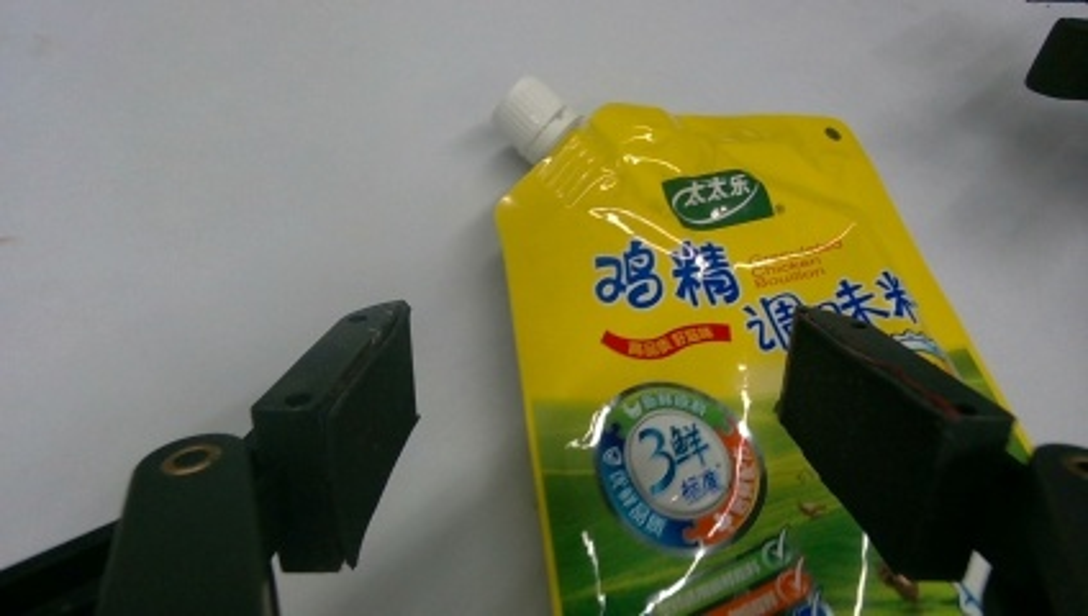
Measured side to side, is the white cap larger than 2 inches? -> no
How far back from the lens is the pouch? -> 6.2 inches
